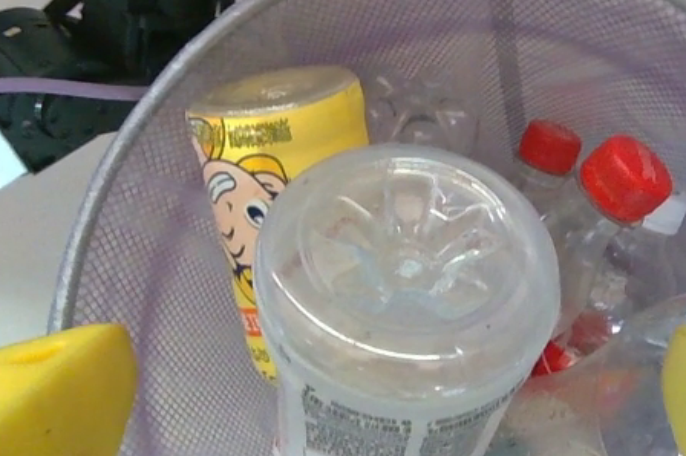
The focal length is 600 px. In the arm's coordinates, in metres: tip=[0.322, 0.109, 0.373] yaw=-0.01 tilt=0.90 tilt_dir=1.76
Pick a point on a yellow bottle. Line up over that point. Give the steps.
Yellow bottle: pixel (279, 156)
Where the gripper would land: (431, 365)
Error right in the image: about -0.061 m
Error up in the image: about 0.069 m
Image right, in the arm's axes = (cos(yaw), sin(yaw)) = (cos(-0.01), sin(-0.01)) = (1.000, -0.010)
Image up, in the arm's axes = (-sin(yaw), cos(yaw)) = (0.010, 1.000)
Move = error right * image right + error up * image up = -0.061 * (1.000, -0.010) + 0.069 * (0.010, 1.000) = (-0.060, 0.070) m
Target = tip + move = (0.322, 0.109) + (-0.060, 0.070) = (0.262, 0.179) m
Distance to move = sqrt((-0.060)^2 + 0.070^2) = 0.092 m
Lined up before the move (within 0.02 m)? 0.092 >= 0.02, so no
